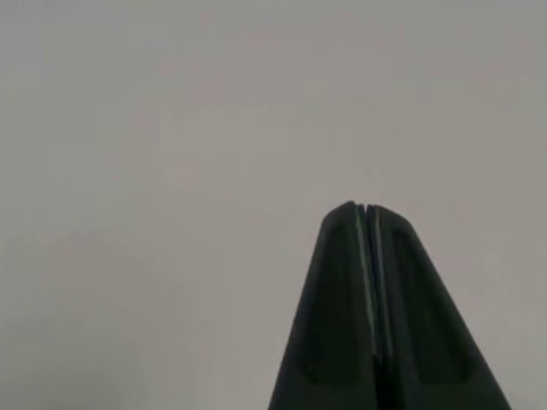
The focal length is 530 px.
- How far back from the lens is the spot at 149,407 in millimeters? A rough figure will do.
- 324 mm.
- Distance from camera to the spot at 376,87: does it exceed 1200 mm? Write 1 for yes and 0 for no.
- 0
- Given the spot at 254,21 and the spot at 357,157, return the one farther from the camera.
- The spot at 254,21.
